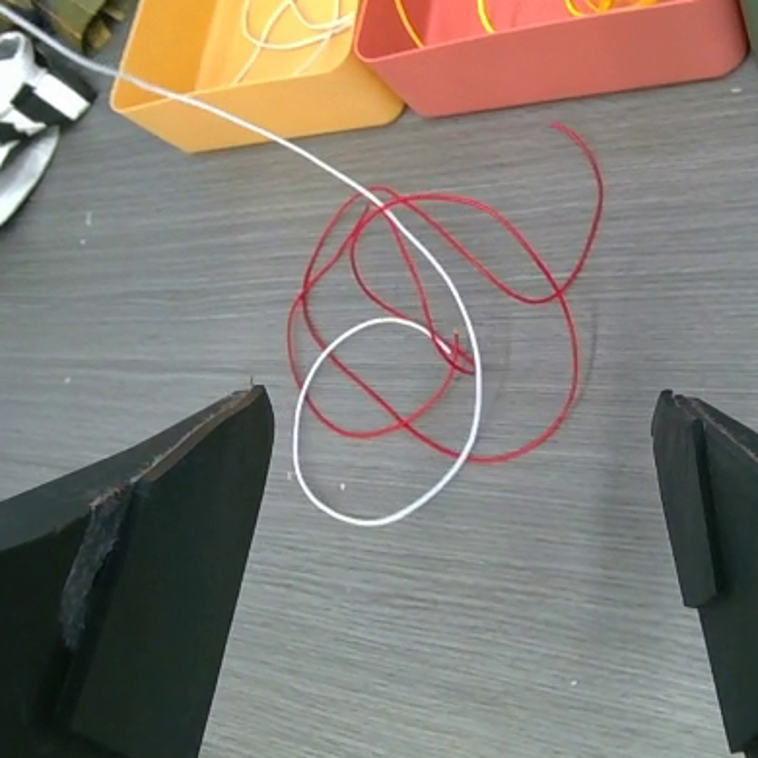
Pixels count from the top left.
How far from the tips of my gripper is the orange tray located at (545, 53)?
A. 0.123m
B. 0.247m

B.

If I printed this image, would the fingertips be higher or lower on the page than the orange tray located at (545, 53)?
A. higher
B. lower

B.

